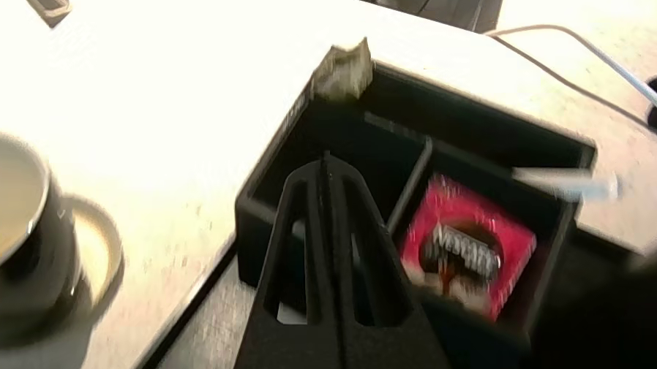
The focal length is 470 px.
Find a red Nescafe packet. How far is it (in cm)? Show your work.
Location: (467, 249)
Endpoints: (411, 221), (519, 275)
Apparent size = √((519 − 411)² + (275 − 221)²) = 121 px
True size ≈ 5.9 cm
Distance = focal length × true size ÷ apparent size = 470 × 5.9 ÷ 121 = 22.9 cm
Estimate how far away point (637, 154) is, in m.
0.387
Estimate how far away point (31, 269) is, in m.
0.211
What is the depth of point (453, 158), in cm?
25.4
